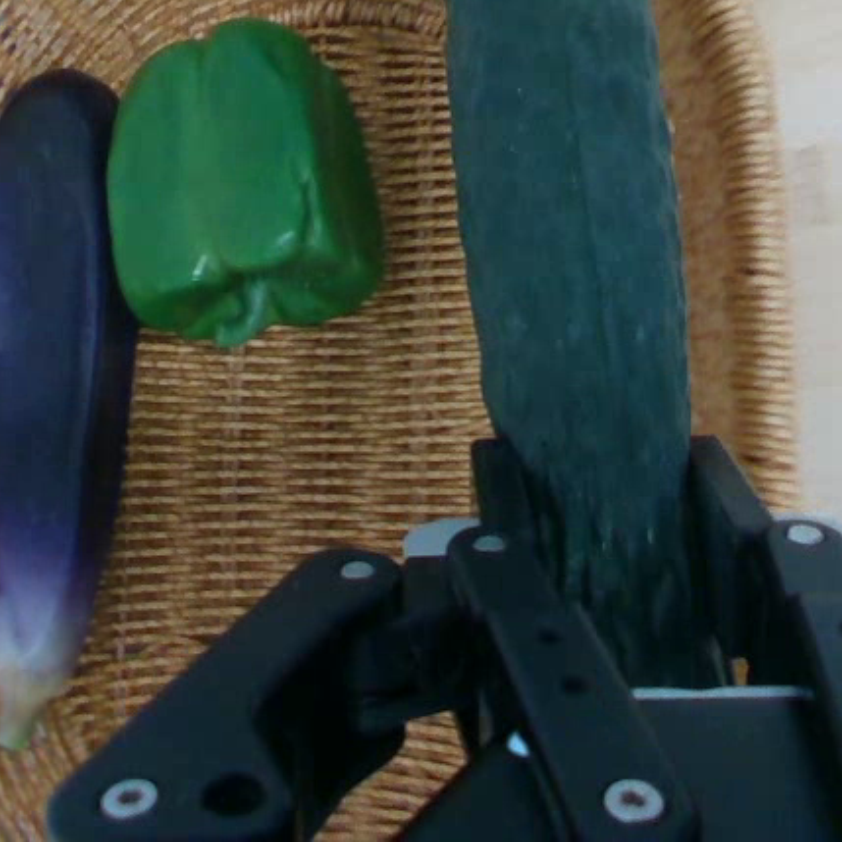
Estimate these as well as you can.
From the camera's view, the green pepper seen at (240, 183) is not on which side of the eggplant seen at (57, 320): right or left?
Left
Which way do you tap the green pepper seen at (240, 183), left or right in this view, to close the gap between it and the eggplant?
Left
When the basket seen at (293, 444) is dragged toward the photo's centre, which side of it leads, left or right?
Right
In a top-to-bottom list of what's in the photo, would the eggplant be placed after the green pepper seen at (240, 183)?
Yes
